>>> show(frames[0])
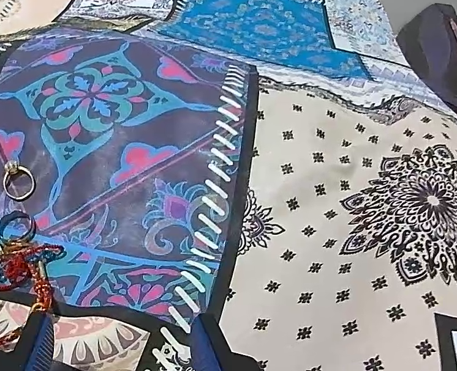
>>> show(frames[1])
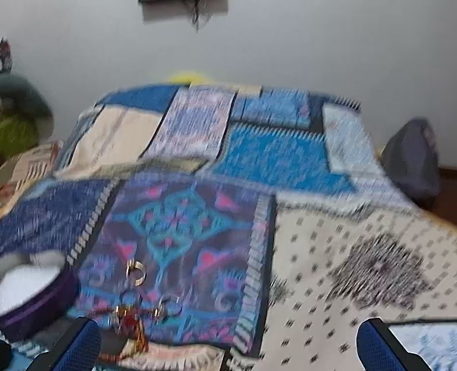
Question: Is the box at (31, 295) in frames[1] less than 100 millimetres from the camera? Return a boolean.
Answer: False

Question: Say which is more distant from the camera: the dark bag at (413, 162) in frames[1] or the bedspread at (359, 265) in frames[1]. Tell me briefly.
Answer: the dark bag

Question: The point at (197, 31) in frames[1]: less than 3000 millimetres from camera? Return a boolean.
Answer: True

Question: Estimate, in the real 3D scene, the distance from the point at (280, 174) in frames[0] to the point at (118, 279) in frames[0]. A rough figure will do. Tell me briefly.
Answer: Roughly 105 millimetres.

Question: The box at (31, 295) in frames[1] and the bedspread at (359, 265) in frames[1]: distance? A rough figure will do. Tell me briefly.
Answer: Approximately 301 millimetres.

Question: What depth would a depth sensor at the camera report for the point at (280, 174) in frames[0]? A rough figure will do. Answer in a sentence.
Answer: It's 213 millimetres away.

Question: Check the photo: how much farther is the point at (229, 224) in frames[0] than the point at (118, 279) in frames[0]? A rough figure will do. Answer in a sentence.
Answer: The point at (229, 224) in frames[0] is farther by 30 millimetres.

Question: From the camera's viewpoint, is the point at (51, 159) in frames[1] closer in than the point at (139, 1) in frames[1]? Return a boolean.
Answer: True

